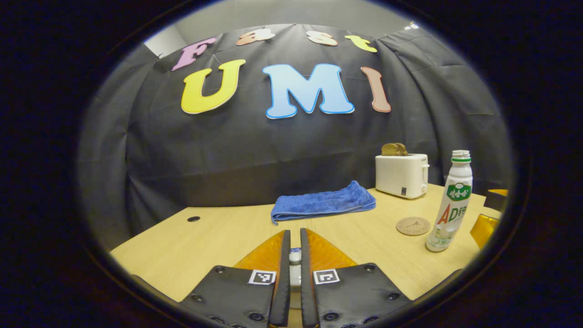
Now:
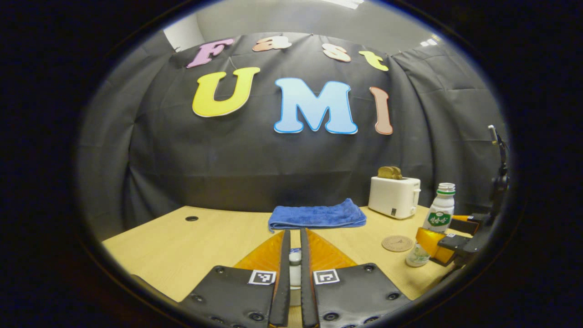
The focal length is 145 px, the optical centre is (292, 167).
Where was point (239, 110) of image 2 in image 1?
[228, 102]
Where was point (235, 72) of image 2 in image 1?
[220, 66]
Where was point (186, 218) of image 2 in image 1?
[187, 219]
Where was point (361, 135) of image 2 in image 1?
[359, 114]
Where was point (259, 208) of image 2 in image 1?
[261, 201]
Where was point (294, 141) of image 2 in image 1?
[289, 126]
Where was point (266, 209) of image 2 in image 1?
[269, 201]
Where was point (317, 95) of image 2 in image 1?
[307, 78]
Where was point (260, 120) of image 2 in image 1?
[251, 109]
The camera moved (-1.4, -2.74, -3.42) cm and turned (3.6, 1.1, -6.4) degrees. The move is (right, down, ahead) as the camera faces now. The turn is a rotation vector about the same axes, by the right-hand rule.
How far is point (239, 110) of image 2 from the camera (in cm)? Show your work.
In image 1: (228, 102)
Lens distortion: too large to triangulate
Estimated depth ≈ 60.6 cm
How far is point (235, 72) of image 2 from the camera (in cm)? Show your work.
In image 1: (220, 66)
Lens distortion: too large to triangulate
Estimated depth ≈ 61.8 cm
